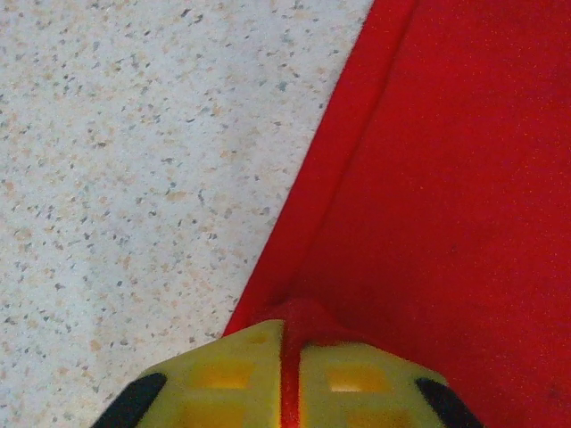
Distance of the surface at (500, 177) from the lens? Answer in a sentence.
It's about 0.124 meters away.
Check whether the distance from the camera to the surface at (35, 140) exceeds 0.4 meters. (Y/N)
N.
Compute the norm of the vector from the surface at (276, 360) to the surface at (35, 140). Tell me briefly.
Best guess: 0.143 meters.
